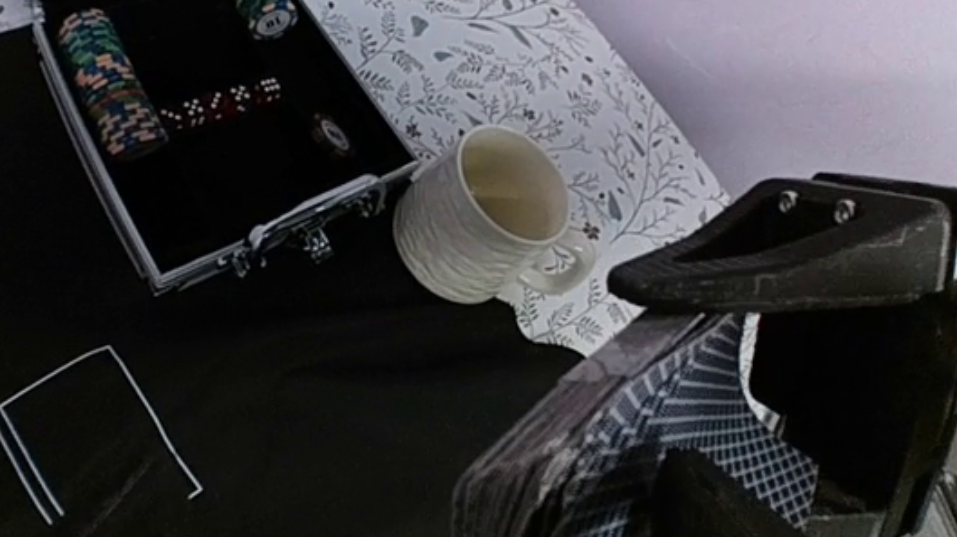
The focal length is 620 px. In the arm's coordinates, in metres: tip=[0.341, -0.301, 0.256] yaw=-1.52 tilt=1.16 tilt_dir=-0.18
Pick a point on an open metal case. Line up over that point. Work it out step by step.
Open metal case: at (234, 250)
Where the gripper would land: (420, 489)
Error right in the image: about -0.009 m
Error up in the image: about 0.155 m
Image right, in the arm's axes = (cos(yaw), sin(yaw)) = (cos(-1.52), sin(-1.52)) = (0.051, -0.999)
Image up, in the arm's axes = (-sin(yaw), cos(yaw)) = (0.999, 0.051)
Move = error right * image right + error up * image up = -0.009 * (0.051, -0.999) + 0.155 * (0.999, 0.051) = (0.154, 0.017) m
Goal = tip + move = (0.341, -0.301) + (0.154, 0.017) = (0.495, -0.284) m
Distance to move = sqrt(0.154^2 + 0.017^2) = 0.155 m
Lined up before the move (within 0.02 m)? 0.155 >= 0.02, so no
